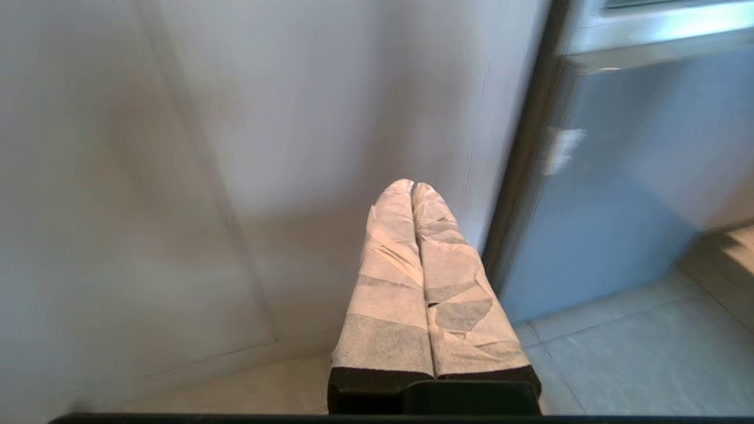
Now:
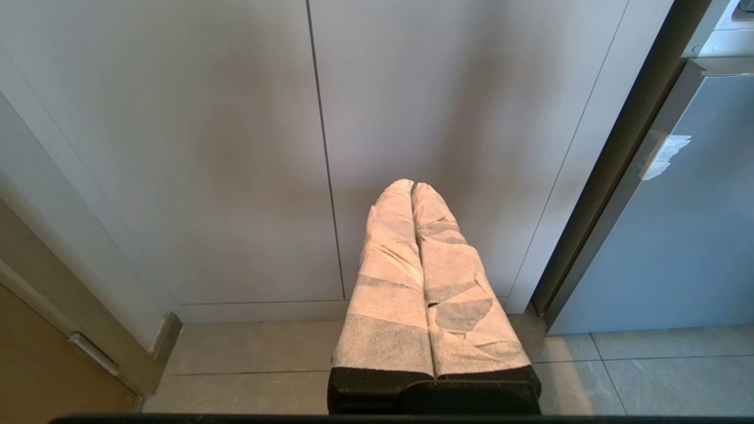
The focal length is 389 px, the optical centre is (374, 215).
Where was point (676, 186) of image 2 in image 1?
[576, 176]
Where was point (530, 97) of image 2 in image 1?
[425, 110]
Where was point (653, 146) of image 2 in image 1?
[550, 142]
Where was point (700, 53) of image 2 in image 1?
[570, 50]
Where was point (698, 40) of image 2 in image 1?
[567, 39]
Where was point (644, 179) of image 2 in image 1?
[549, 174]
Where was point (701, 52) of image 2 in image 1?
[571, 50]
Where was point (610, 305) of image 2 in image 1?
[539, 291]
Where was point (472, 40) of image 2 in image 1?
[353, 61]
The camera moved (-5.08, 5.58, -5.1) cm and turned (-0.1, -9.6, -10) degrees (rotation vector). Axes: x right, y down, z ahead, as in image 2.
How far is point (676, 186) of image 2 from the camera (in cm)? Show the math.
Same point in image 1: (576, 176)
Lens distortion: small
Without the rotation = (576, 176) rotated by (0.1, 9.6, 10) degrees = (672, 217)
Parallax in y = 217 - 186 = 31 px
Pixels from centre = 217 - 215 = 2 px
Depth = (focal length * move down - pixels from centre * move ahead) / parallax = (389 * 5.58 - 2 * (-5.1)) / 31 = (2170.62 - (-10.2)) / 31 = 2180.82 / 31 = 70.3 cm
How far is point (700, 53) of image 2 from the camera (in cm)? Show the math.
Same point in image 1: (570, 50)
Lens distortion: small
Without the rotation = (570, 50) rotated by (0.1, 9.6, 10) degrees = (690, 77)
Parallax in y = 77 - 53 = 24 px
Pixels from centre = 77 - 215 = -138 px
Depth = (focal length * move down - pixels from centre * move ahead) / parallax = (389 * 5.58 - (-138) * (-5.1)) / 24 = (2170.62 - 703.8) / 24 = 1466.82 / 24 = 61.1 cm
